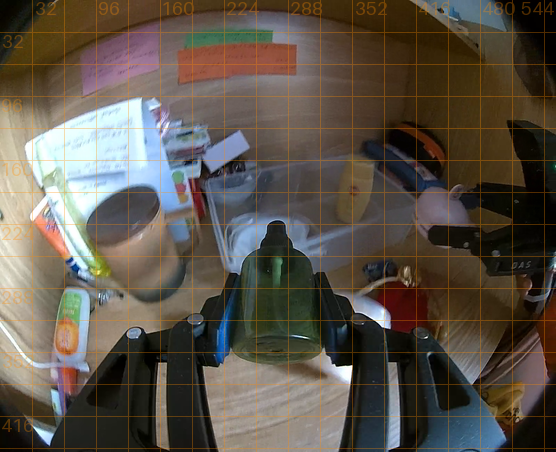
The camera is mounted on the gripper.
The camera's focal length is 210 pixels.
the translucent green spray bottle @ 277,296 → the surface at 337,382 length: 14.9cm
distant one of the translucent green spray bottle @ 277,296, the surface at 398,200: the surface at 398,200
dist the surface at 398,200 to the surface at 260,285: 26.9cm
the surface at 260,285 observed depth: 9.3cm
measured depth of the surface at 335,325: 7.2cm
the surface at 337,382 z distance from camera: 15.9cm
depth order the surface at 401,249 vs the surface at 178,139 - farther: the surface at 401,249
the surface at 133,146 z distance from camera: 15.8cm
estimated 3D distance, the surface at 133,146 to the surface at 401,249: 36.5cm
